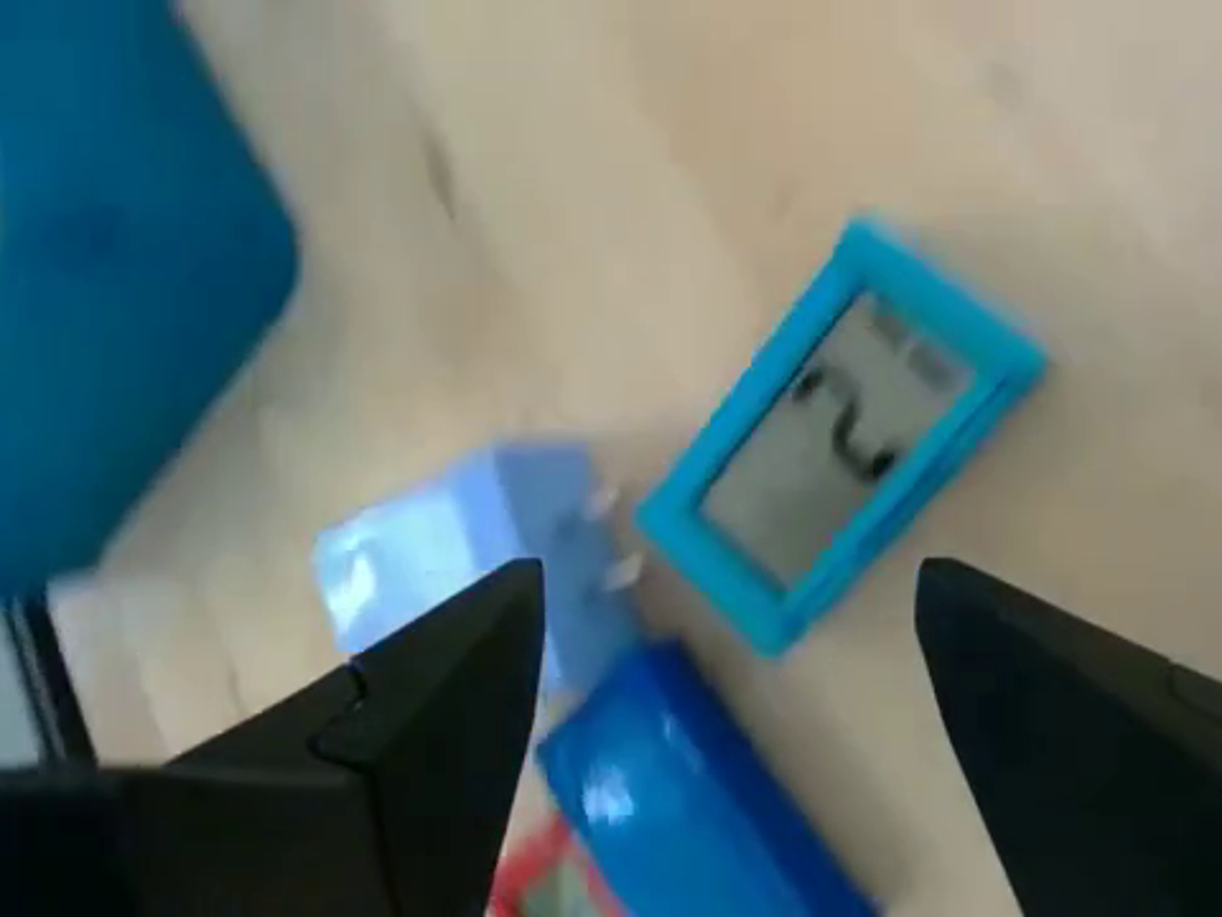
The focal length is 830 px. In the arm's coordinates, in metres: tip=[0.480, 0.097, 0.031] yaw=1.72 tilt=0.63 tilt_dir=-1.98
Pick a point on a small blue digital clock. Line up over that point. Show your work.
Small blue digital clock: pixel (882, 383)
Where the gripper would land: (824, 562)
Gap right in the image: about 0.008 m
Gap up in the image: about 0.028 m
Image right, in the arm's axes = (cos(yaw), sin(yaw)) = (cos(1.72), sin(1.72)) = (-0.149, 0.989)
Image up, in the arm's axes = (-sin(yaw), cos(yaw)) = (-0.989, -0.149)
Move = gap right * image right + gap up * image up = 0.008 * (-0.149, 0.989) + 0.028 * (-0.989, -0.149) = (-0.029, 0.004) m
Goal = tip + move = (0.480, 0.097) + (-0.029, 0.004) = (0.451, 0.101) m
Distance to move = sqrt((-0.029)^2 + 0.004^2) = 0.029 m
Lined up before moving (within 0.02 m)? 0.029 >= 0.02, so no
